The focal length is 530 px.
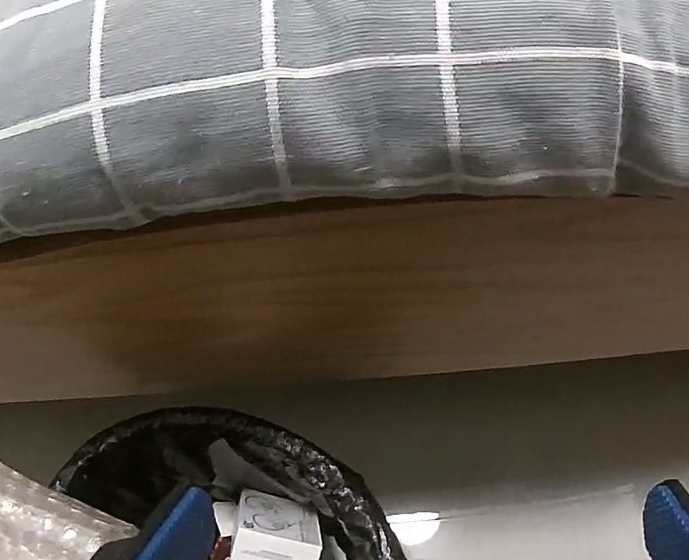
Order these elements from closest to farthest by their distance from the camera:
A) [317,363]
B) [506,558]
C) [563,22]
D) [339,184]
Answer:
[563,22], [339,184], [317,363], [506,558]

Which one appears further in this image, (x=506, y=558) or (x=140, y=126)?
(x=506, y=558)

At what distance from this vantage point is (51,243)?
0.20 metres

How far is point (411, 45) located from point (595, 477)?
531 millimetres

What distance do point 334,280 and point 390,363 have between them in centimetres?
10.0

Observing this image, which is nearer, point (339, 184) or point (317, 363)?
point (339, 184)

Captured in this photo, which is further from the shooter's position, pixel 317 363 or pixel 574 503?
pixel 574 503

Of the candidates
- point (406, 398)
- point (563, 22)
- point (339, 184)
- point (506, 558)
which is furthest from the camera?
point (406, 398)

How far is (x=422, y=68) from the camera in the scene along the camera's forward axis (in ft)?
0.42

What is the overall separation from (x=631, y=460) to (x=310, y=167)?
53.8 cm

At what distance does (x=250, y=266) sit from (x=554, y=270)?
13.5 cm

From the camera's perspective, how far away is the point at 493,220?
0.659ft

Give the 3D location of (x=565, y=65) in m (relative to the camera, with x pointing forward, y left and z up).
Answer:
(0.125, -0.056, 0.059)

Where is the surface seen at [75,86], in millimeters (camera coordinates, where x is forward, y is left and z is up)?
(132, 78, 56)

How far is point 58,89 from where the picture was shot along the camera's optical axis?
0.434ft

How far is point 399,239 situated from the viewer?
0.692 ft

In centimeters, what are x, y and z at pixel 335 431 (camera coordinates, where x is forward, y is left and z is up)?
(57.4, 1.2, -16.5)

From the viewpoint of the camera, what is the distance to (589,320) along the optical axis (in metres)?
0.27

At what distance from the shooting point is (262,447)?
32.3 cm

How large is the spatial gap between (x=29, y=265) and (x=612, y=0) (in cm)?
24.1

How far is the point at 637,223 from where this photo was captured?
20.1 centimetres

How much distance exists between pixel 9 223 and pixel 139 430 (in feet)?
0.70

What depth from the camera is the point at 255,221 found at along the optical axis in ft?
0.65
